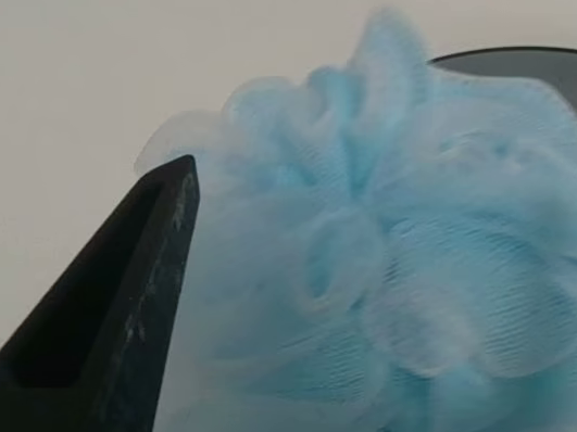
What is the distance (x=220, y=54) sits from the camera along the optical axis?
34.8cm

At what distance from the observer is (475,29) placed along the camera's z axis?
0.966 feet

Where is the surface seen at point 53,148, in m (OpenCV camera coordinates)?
(-0.120, -0.035, 0.369)

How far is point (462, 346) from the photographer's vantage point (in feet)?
0.48

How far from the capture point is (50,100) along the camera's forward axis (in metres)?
0.38

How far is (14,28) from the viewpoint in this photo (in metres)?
0.42

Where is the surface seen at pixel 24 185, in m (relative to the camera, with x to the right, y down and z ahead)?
(-0.134, -0.016, 0.367)

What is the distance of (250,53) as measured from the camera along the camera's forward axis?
340 mm

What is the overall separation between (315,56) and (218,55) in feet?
0.17

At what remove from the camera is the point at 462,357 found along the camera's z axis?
0.483ft

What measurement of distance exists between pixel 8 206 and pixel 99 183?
5.5 centimetres

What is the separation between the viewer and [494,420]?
15.1 cm

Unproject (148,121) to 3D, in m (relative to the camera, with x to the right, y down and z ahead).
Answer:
(-0.068, -0.047, 0.350)

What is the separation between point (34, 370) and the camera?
0.08 m
